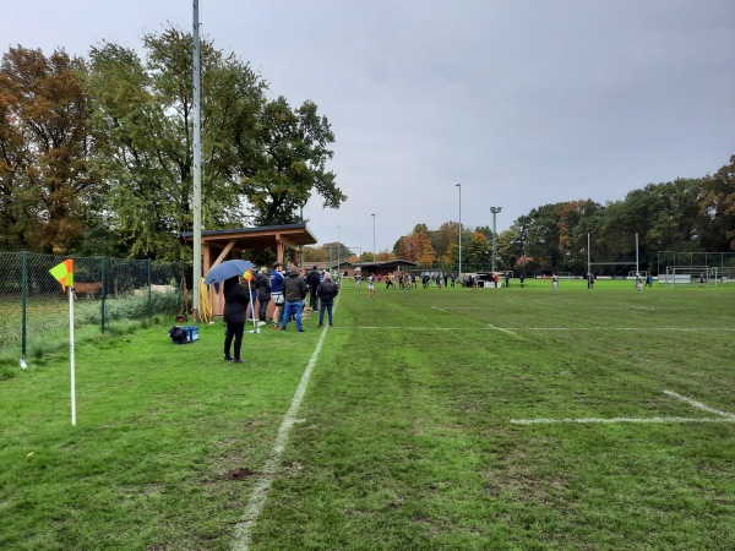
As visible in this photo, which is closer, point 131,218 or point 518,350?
point 518,350

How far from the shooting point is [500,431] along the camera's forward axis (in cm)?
512

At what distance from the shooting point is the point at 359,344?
37.4 ft

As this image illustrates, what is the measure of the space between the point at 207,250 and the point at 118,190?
418 inches

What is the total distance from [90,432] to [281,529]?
3.13 meters

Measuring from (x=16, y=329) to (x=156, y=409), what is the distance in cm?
945

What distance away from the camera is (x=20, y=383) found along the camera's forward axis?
7.36 metres

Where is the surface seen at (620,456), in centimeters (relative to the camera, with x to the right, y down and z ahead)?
(235, 168, 440)

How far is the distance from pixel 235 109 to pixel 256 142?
566 centimetres

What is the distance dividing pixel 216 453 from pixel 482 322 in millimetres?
13275

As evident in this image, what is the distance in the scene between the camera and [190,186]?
27.4 metres

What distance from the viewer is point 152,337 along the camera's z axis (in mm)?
12570

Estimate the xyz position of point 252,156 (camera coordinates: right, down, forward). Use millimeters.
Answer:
(-8102, -8448, 33500)

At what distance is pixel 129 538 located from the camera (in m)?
3.03

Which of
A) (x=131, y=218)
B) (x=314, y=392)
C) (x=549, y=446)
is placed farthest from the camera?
(x=131, y=218)

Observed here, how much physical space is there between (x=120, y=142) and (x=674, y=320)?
28.6 metres

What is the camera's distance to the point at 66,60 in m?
34.2

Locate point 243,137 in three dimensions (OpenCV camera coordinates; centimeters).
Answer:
(-842, -933, 3206)

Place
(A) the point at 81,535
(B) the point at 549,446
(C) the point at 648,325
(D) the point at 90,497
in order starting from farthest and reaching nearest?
(C) the point at 648,325 > (B) the point at 549,446 > (D) the point at 90,497 > (A) the point at 81,535

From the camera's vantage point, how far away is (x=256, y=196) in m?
32.1

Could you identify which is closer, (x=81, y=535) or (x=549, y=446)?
(x=81, y=535)

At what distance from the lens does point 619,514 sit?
3289mm
